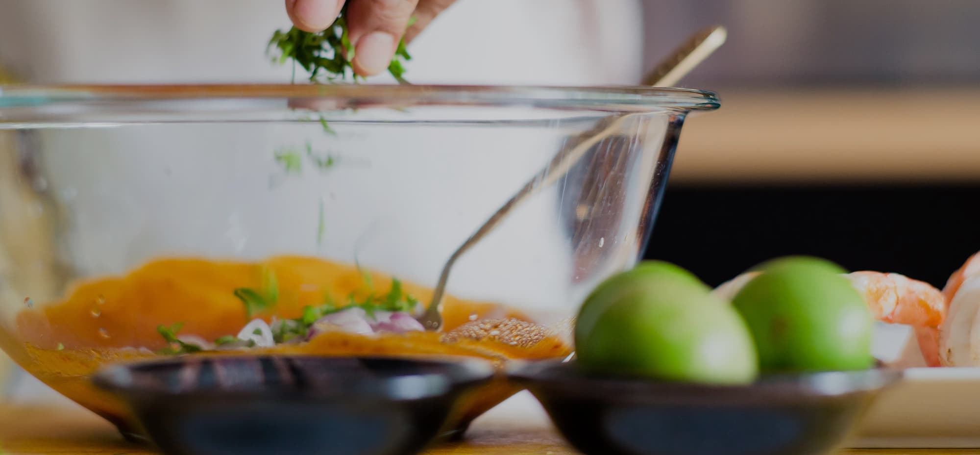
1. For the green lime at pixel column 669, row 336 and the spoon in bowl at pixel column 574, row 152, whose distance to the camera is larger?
The spoon in bowl lies farther out.
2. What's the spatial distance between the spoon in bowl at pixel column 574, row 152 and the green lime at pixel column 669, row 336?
They're about 12.3 centimetres apart.
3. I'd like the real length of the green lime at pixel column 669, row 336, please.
Approximately 5.1 centimetres.
